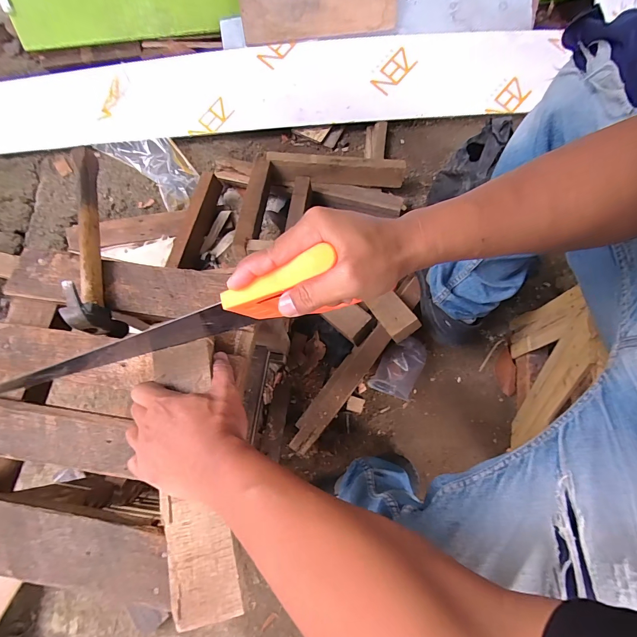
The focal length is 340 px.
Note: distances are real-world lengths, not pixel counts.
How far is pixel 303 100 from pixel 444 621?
1055 mm

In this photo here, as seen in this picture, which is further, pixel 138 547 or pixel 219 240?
pixel 219 240

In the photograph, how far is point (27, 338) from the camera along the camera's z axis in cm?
39.2

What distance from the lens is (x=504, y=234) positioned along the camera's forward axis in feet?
0.83

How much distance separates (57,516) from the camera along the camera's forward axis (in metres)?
0.34

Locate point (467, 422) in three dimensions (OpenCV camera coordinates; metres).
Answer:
(0.322, 0.224, 0.735)

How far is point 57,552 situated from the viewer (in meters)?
0.33

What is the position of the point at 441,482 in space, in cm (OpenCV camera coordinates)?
(12.2, 16.3, 33.7)

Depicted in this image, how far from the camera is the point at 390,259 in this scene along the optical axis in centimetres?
24.3

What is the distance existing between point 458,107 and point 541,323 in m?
0.68

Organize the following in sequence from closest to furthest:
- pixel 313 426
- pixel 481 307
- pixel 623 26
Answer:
pixel 623 26, pixel 481 307, pixel 313 426

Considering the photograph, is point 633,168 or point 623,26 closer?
point 633,168

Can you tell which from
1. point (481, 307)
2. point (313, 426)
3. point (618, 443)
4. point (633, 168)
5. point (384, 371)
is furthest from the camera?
point (384, 371)

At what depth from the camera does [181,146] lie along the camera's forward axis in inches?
35.25

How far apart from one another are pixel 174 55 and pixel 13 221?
612mm

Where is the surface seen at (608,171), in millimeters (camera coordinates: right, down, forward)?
(207, -105, 242)

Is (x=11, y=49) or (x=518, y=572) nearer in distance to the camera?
(x=518, y=572)

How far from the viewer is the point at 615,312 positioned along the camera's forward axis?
39.4cm

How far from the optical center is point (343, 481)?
613mm

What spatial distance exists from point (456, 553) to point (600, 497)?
0.13m

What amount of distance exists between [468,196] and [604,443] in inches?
10.34

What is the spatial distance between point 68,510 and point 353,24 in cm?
119.3

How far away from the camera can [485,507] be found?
292 mm
